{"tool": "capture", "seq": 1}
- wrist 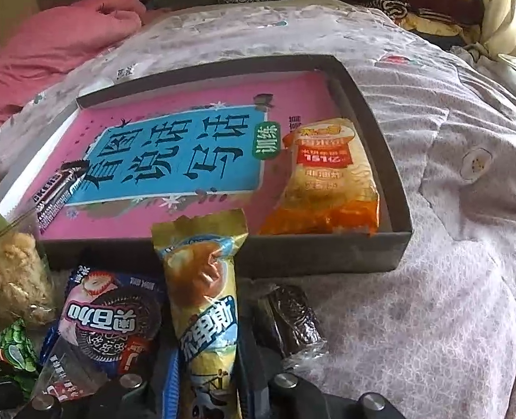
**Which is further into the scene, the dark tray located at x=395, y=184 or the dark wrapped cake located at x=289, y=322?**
the dark tray

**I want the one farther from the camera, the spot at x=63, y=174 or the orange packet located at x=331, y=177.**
the spot at x=63, y=174

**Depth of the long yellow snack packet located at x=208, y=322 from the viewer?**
8.8 cm

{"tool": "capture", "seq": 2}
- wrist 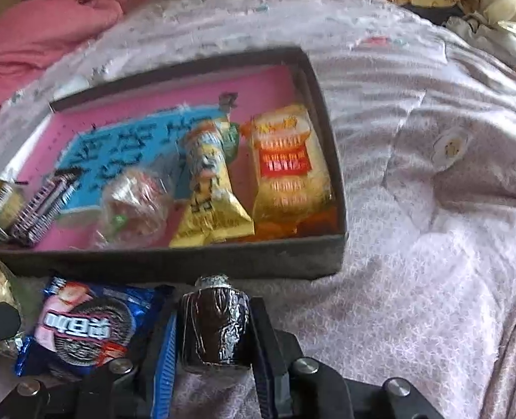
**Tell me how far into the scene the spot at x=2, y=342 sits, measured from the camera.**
11.0 cm

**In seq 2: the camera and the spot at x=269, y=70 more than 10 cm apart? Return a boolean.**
true

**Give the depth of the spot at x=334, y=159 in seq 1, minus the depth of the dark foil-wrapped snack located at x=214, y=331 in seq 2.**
3.5 cm

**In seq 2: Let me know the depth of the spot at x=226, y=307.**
10.1 cm

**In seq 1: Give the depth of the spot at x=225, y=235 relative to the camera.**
10.5 cm

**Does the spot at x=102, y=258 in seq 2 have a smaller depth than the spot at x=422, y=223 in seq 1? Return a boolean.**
true

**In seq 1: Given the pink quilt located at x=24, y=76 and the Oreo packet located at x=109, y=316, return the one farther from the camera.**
the pink quilt

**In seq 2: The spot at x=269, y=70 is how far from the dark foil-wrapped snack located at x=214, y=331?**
24.9 cm

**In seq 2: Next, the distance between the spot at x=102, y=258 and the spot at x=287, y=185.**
9.5 cm

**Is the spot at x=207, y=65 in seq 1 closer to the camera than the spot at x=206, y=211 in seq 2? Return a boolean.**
false

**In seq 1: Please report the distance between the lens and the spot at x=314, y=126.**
16.8 cm

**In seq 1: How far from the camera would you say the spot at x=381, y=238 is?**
10.6 cm

